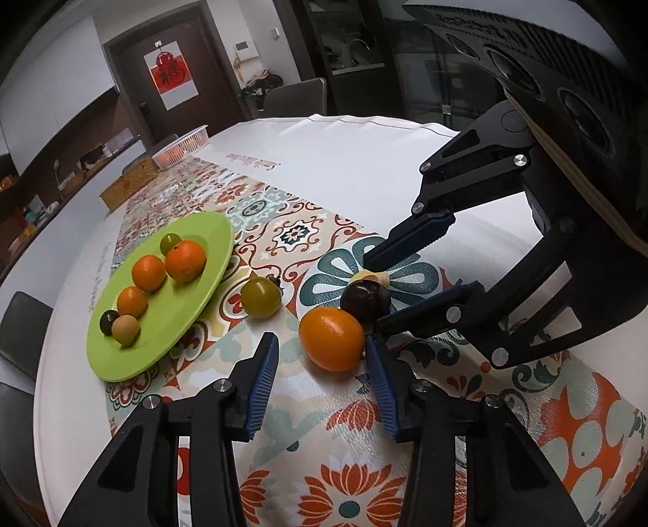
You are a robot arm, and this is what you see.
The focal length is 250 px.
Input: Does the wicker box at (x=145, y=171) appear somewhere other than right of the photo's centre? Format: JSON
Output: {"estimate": "yes"}
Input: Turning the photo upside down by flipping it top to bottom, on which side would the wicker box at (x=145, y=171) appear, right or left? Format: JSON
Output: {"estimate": "left"}
